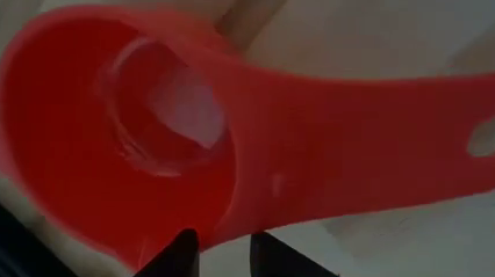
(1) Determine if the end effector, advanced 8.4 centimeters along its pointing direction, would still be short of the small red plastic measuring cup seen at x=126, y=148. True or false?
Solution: false
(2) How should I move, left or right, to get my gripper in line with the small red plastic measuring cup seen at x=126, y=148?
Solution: From what I can see, left.
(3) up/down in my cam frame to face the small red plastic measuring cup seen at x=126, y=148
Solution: In the picture, up.
